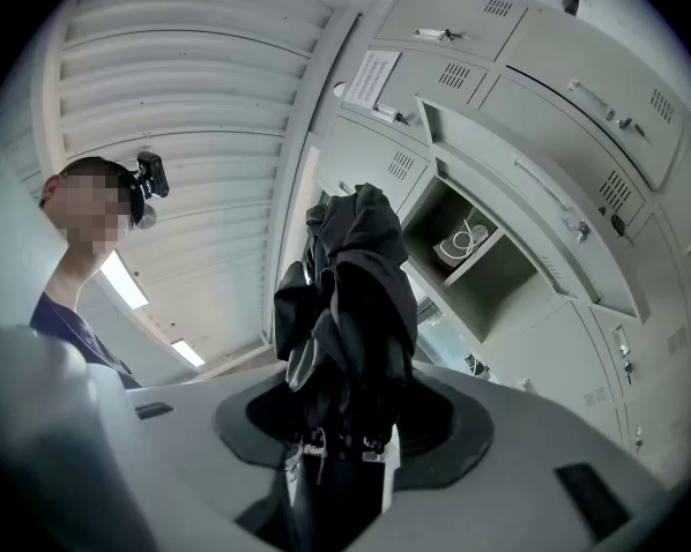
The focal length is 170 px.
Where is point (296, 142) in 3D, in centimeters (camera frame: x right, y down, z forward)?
(-42.5, -112.4, 123.3)

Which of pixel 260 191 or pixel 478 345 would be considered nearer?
pixel 478 345

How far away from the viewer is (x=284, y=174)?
1.432 metres

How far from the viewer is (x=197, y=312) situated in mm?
2089

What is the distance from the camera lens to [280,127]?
1.202m

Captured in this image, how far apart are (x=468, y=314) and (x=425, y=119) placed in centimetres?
52.3

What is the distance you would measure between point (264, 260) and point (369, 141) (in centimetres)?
225.9

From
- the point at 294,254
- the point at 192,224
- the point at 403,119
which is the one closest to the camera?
the point at 403,119

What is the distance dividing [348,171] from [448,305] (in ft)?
1.785

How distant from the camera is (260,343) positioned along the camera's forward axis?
3852 millimetres

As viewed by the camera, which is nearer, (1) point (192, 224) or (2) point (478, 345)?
(2) point (478, 345)

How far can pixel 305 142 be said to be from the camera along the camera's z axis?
4.168ft

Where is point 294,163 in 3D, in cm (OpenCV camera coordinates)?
(-47.3, -101.4, 138.3)

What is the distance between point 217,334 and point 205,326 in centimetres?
45.0

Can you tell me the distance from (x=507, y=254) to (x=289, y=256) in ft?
7.023

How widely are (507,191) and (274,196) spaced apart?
6.308 feet

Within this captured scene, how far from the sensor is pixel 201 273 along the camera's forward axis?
5.788 ft

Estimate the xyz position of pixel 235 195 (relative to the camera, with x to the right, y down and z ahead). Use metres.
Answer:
(-1.065, -0.763, 1.436)

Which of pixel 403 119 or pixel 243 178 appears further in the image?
pixel 243 178

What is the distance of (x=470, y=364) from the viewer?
0.990m

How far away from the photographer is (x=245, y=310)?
287.4 cm

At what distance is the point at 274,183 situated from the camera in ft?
5.244

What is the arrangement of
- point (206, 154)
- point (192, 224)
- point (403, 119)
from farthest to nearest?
point (192, 224)
point (206, 154)
point (403, 119)
